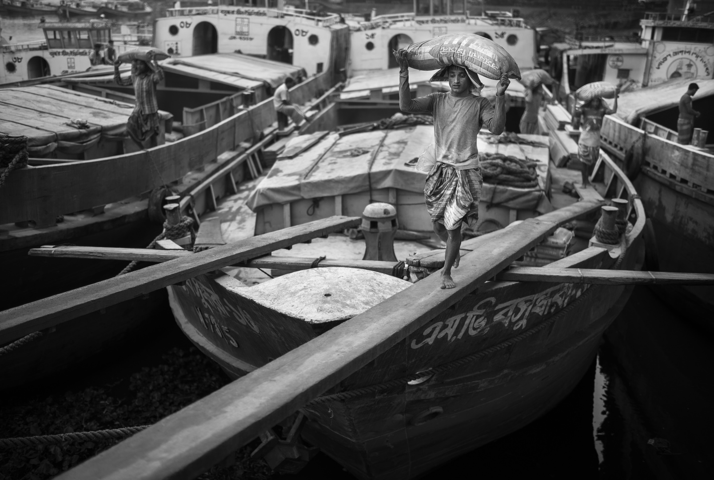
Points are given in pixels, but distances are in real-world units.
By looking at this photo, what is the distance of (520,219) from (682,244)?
388 centimetres

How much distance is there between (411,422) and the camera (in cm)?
457

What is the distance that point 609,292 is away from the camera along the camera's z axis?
609 cm

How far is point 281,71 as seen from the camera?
1404cm

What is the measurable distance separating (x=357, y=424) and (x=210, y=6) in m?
15.0

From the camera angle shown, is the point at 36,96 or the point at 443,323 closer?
the point at 443,323

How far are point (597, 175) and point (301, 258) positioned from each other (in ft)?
22.0

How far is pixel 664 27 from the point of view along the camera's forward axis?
1645 cm

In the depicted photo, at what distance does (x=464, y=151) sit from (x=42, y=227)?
4.62m

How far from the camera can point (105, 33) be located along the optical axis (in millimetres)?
18438

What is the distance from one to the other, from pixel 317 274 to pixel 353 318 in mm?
920

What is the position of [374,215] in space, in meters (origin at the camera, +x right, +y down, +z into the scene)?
(0.16, -0.22, 5.45)

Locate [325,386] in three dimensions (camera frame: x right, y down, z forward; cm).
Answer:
(-15, 70, 283)

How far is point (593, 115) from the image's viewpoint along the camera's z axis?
26.9 ft

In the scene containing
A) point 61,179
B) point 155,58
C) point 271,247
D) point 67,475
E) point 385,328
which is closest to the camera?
point 67,475

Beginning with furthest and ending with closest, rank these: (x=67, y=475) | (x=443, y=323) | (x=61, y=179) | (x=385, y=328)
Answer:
(x=61, y=179), (x=443, y=323), (x=385, y=328), (x=67, y=475)

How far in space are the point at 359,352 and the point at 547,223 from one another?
9.93 ft

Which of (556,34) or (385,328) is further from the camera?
(556,34)

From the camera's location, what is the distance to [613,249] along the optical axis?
5957mm

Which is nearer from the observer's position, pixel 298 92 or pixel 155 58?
pixel 155 58

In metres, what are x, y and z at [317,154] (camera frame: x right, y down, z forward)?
(-0.52, -1.13, 7.81)

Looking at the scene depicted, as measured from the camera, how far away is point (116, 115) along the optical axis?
825 centimetres

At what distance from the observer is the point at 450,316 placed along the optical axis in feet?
13.4
